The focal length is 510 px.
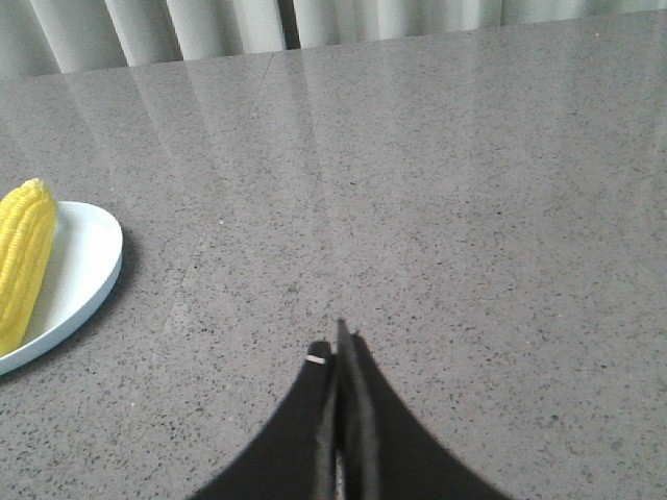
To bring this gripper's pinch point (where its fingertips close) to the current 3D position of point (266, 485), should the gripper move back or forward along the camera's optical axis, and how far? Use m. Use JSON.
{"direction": "back", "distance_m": 0.053}

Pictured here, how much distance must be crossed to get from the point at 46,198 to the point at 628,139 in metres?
0.492

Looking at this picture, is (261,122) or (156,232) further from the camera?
(261,122)

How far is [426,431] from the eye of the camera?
0.256ft

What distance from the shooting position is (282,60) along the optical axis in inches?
28.17

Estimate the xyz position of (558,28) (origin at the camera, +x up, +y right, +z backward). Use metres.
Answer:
(0.273, 0.297, -0.676)

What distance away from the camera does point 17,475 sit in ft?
0.893

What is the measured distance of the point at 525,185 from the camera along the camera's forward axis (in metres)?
0.415

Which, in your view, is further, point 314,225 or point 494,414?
point 314,225

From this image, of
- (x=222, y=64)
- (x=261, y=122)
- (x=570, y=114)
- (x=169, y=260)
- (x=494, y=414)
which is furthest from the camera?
(x=222, y=64)

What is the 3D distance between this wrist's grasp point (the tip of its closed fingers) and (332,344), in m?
0.200

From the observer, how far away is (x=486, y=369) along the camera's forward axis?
0.287m

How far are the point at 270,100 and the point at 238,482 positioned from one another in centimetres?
58.7

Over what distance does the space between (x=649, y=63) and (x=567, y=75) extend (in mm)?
89

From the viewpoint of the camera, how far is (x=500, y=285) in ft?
1.095

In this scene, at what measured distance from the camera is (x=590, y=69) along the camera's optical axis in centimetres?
56.8

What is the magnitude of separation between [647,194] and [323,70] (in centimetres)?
41.7

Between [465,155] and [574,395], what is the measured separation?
0.249 metres

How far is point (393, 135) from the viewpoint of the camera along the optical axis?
508 millimetres

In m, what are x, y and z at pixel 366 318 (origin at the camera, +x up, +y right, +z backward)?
(-0.051, 0.023, -0.327)

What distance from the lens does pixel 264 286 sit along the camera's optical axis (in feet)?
1.183

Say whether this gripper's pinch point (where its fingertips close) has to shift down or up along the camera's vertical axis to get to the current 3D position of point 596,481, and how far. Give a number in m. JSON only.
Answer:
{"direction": "down", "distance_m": 0.078}

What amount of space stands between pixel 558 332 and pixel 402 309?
9.1 centimetres

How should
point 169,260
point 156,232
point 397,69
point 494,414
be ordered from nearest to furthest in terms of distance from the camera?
point 494,414, point 169,260, point 156,232, point 397,69

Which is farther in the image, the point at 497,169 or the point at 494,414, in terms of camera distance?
the point at 497,169

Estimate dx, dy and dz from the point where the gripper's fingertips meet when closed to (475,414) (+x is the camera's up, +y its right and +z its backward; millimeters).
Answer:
(-59, 72, -150)

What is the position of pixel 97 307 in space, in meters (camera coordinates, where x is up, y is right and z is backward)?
(-0.048, -0.161, -0.357)
